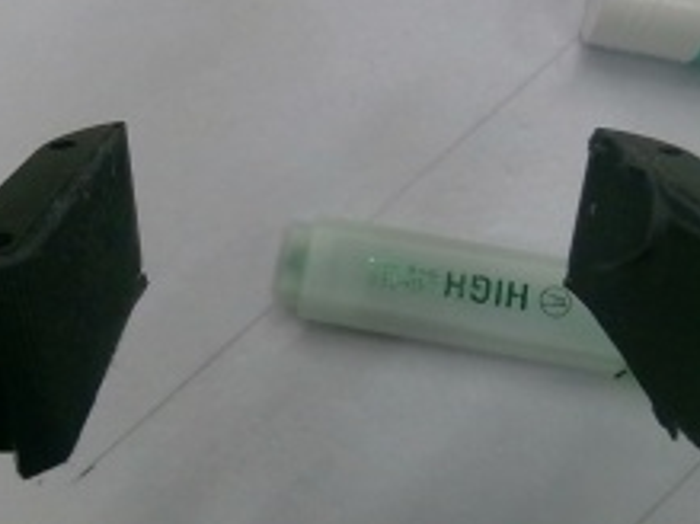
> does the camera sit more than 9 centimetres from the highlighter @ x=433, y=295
yes
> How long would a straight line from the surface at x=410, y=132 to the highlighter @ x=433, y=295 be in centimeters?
4.8
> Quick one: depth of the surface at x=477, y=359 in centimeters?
17.0
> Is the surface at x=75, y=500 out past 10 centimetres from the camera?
yes
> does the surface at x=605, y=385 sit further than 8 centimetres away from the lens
yes
